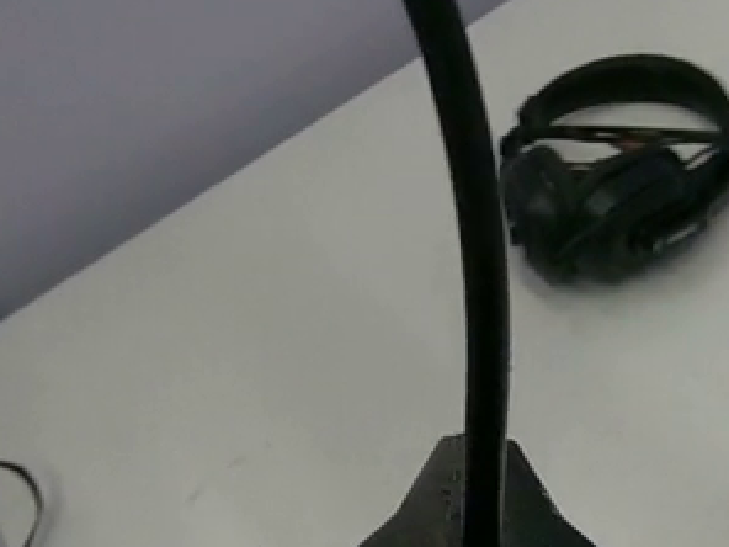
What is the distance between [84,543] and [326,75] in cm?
44.4

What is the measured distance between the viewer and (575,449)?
53.8 cm

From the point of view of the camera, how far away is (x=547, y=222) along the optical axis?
577 millimetres

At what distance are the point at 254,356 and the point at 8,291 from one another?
27.4cm

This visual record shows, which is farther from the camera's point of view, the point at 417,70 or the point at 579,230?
the point at 417,70

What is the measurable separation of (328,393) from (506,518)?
526 mm

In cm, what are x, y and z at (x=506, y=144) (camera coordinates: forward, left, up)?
(66.0, -9.8, 8.8)

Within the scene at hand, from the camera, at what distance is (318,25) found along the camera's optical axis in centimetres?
83.6

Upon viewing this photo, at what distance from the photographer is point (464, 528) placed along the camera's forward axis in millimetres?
102

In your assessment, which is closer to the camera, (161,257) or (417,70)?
(161,257)

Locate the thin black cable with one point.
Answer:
[454, 119]

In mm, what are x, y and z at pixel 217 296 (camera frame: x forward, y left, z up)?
(723, 105, -18)

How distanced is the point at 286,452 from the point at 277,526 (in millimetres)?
50

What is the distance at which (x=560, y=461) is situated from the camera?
53.6 cm

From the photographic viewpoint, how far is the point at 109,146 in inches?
31.77

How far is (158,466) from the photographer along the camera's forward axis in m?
0.635

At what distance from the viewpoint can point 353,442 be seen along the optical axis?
0.594 metres
